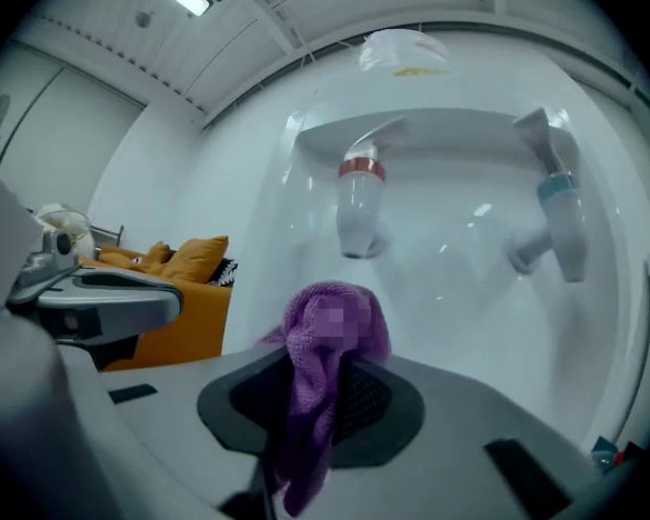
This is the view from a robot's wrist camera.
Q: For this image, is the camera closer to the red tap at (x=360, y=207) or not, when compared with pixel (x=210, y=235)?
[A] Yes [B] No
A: A
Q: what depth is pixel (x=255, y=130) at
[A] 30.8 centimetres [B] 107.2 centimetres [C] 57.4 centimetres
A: B
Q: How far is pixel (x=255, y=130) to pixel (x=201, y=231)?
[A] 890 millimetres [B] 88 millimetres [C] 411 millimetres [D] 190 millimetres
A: A
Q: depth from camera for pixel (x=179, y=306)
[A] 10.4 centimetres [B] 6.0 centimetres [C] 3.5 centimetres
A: A
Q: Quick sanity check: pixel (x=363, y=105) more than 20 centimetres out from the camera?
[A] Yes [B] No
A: B
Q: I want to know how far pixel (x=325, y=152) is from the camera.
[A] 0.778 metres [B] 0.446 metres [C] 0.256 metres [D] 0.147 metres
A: D
